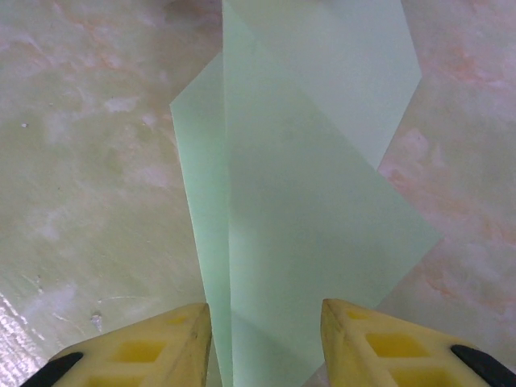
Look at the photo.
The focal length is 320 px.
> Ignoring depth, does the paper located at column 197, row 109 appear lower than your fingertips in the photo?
no
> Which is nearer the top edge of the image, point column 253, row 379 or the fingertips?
the fingertips
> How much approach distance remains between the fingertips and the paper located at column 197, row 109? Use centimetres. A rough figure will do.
8
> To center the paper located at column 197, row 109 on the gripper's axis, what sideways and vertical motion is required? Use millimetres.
left: 31 and up: 46
